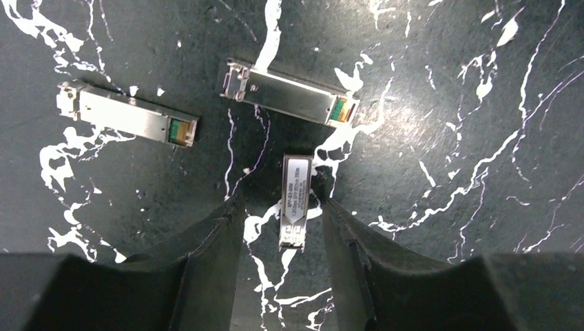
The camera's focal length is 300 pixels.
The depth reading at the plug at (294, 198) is 15 centimetres.
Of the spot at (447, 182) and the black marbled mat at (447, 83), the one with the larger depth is the spot at (447, 182).
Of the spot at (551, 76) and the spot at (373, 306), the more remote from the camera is the spot at (551, 76).
